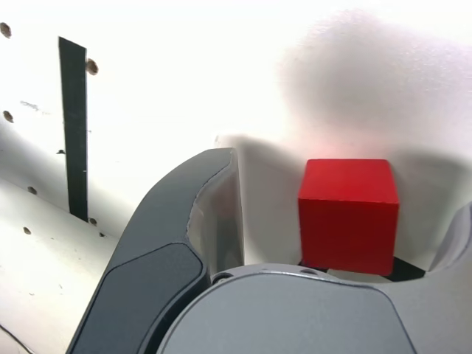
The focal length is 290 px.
From where this photo was taken, how far away is the red cube? Measure in centimeters. Leave out the unit.
Answer: 11.6
Width across the red cube, please. Measure in centimeters. Leave out the unit.
Answer: 3.7
Length of the red cube (longest side)? Measure in centimeters. Leave out the unit.
Answer: 5.4
